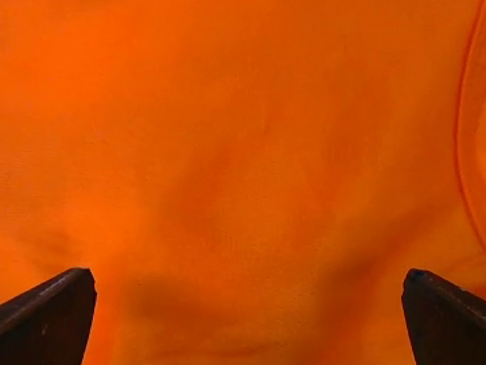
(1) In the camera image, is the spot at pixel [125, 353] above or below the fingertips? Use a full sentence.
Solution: The spot at pixel [125, 353] appears below the fingertips in the camera image.
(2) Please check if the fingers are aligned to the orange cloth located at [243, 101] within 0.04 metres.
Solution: Yes.
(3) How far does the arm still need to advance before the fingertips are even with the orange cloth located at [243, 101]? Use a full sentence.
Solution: The approach depth from the fingertips to the orange cloth located at [243, 101] is about 0.056 metres.
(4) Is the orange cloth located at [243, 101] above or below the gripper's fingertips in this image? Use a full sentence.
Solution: The orange cloth located at [243, 101] appears above the gripper's fingertips in the image.
